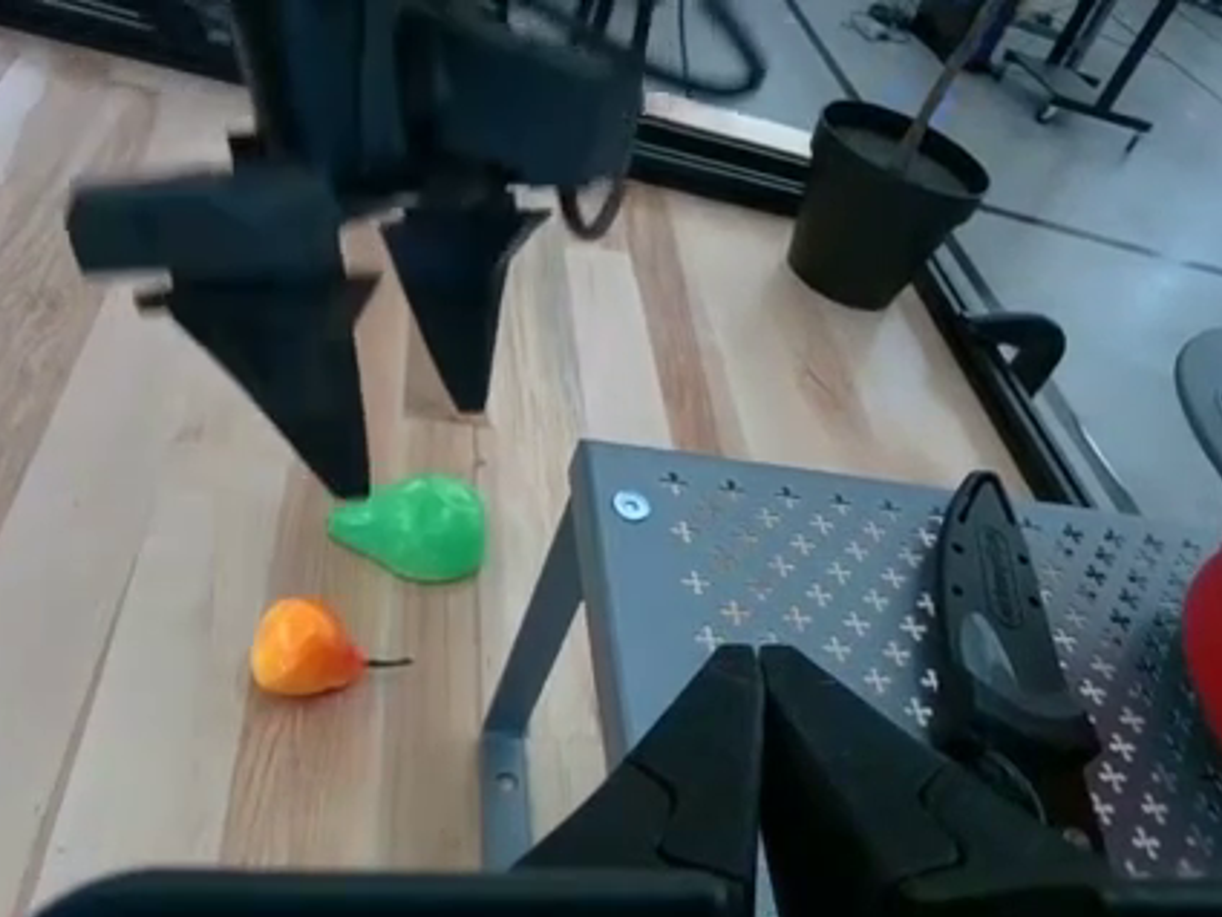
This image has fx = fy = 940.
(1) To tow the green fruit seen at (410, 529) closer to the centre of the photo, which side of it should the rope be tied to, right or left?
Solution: right
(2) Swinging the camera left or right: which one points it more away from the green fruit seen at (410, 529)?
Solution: right
